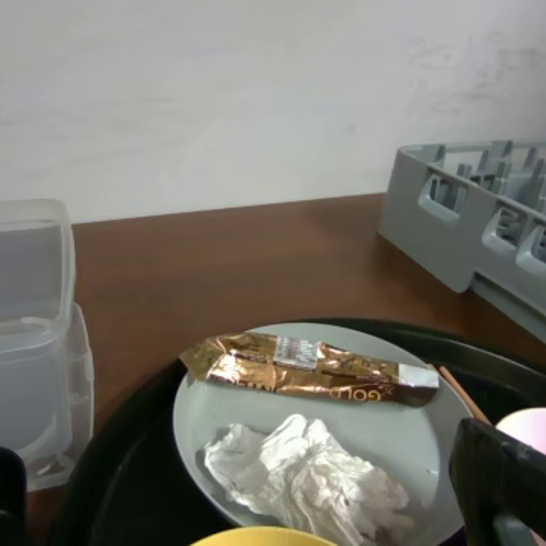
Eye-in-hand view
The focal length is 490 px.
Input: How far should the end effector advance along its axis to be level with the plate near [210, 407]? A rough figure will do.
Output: 19 cm ahead.
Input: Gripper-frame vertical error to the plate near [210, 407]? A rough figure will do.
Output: You'd move 15 cm down.
